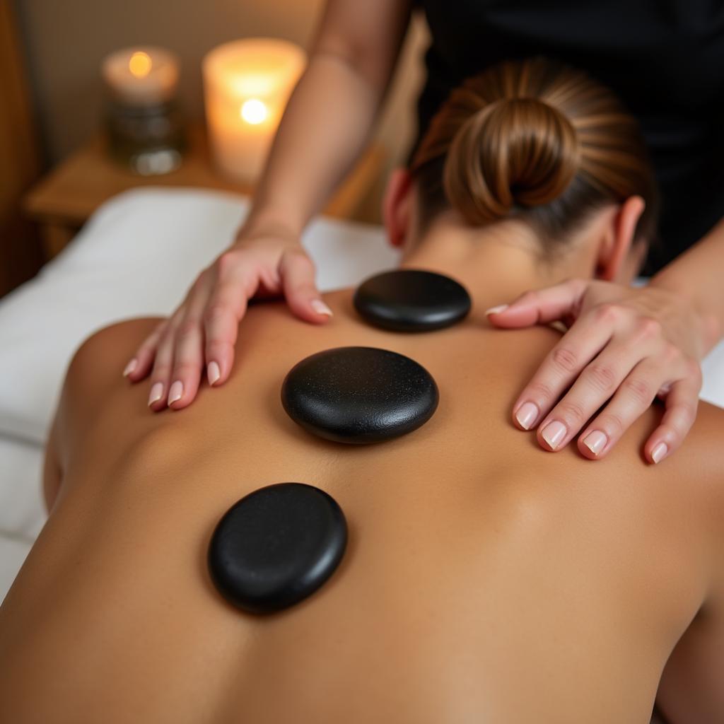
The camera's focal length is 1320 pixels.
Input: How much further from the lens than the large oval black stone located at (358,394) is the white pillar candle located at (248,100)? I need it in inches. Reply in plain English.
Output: It's 20.0in deeper.
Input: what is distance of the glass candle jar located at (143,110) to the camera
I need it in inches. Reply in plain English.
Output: I'd estimate 47.5in.
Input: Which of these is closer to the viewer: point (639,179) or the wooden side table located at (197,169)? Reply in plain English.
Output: point (639,179)
